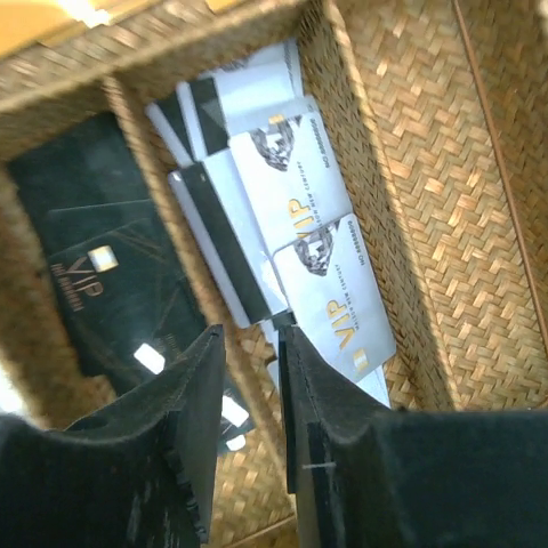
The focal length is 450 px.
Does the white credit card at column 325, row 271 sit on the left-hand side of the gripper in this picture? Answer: No
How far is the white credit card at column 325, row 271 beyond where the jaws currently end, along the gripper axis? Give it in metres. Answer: About 0.067 m
